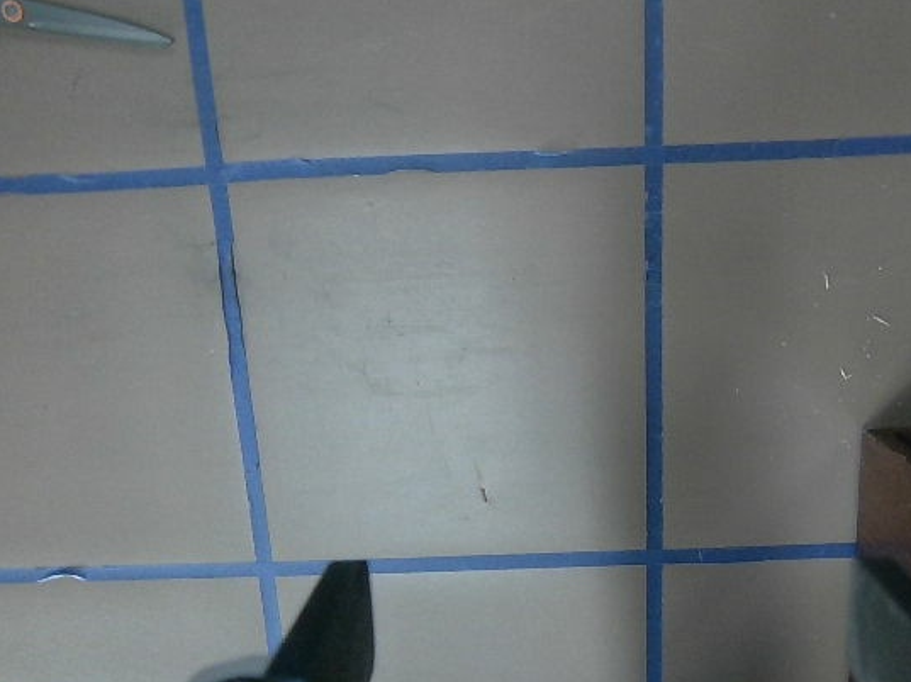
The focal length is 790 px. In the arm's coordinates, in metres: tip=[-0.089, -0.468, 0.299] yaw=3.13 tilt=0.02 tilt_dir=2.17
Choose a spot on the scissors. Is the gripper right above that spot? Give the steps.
Scissors: pixel (17, 11)
Going straight down, the gripper lands at: (579, 324)
Error right in the image ≈ -0.291 m
Error up in the image ≈ 0.171 m
Image right, in the arm's axes = (cos(yaw), sin(yaw)) = (cos(3.13), sin(3.13)) = (-1.000, 0.012)
Image up, in the arm's axes = (-sin(yaw), cos(yaw)) = (-0.012, -1.000)
Move = error right * image right + error up * image up = -0.291 * (-1.000, 0.012) + 0.171 * (-0.012, -1.000) = (0.289, -0.174) m
Target = tip + move = (-0.089, -0.468) + (0.289, -0.174) = (0.200, -0.642) m
Distance to move = sqrt(0.289^2 + (-0.174)^2) = 0.337 m
Lined up (within 0.02 m)? 0.337 >= 0.02, so no
